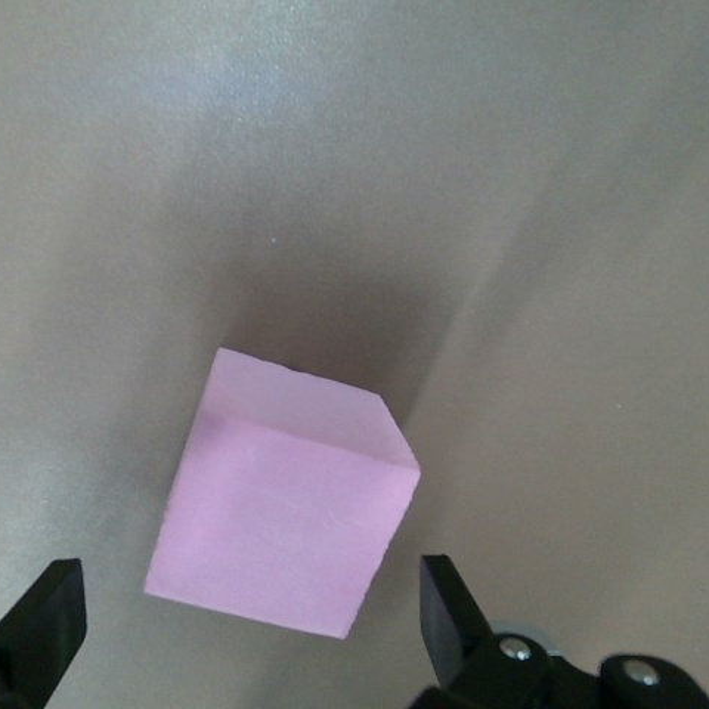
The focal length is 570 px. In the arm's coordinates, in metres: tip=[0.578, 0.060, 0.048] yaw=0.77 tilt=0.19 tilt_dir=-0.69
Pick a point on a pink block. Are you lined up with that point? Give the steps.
Pink block: at (299, 471)
Going straight down, the gripper lands at: (254, 564)
Error right in the image ~ 0.013 m
Error up in the image ~ 0.031 m
Image right, in the arm's axes = (cos(yaw), sin(yaw)) = (cos(0.77), sin(0.77)) = (0.718, 0.696)
Image up, in the arm's axes = (-sin(yaw), cos(yaw)) = (-0.696, 0.718)
Move = error right * image right + error up * image up = 0.013 * (0.718, 0.696) + 0.031 * (-0.696, 0.718) = (-0.012, 0.031) m
Goal = tip + move = (0.578, 0.060) + (-0.012, 0.031) = (0.566, 0.091) m
Distance to move = sqrt((-0.012)**2 + 0.031**2) = 0.033 m
Lined up (within 0.02 m)? 0.033 >= 0.02, so no
